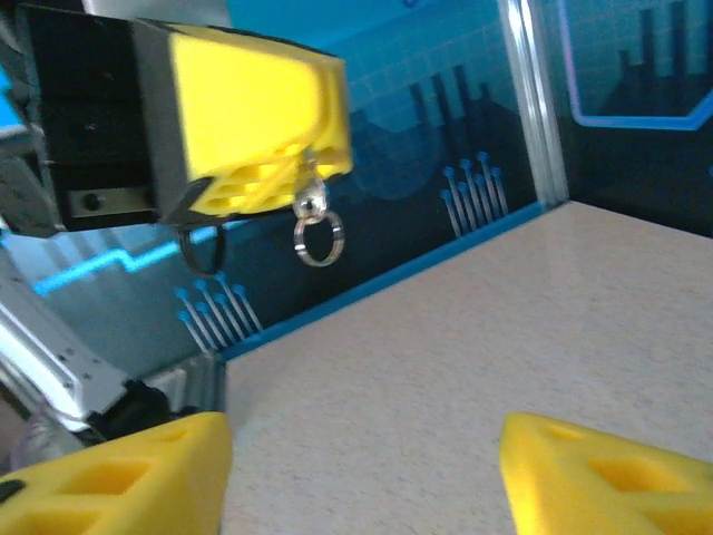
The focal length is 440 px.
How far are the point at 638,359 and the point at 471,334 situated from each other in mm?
196

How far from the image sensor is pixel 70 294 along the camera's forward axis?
28.68 inches

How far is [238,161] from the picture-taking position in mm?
107

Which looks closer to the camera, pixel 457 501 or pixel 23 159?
pixel 23 159

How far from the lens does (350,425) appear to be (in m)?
0.522

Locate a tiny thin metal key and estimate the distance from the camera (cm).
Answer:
(309, 202), 11.6 cm

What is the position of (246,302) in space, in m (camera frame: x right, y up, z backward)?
(-0.208, -0.057, -0.814)

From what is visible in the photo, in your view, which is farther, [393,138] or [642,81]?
[393,138]

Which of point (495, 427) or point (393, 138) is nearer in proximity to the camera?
point (495, 427)

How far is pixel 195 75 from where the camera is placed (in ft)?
0.333

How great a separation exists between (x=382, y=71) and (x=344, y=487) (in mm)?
641

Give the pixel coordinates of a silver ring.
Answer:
[319, 241]

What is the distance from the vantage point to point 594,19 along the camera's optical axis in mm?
639

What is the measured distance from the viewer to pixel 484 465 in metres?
0.411

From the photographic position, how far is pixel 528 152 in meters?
0.856

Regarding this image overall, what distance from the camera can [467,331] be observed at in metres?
0.596

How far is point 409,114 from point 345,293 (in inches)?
13.88

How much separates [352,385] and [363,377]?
1.8 cm

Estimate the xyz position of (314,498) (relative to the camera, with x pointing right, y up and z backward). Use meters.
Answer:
(-0.045, -0.233, -0.446)
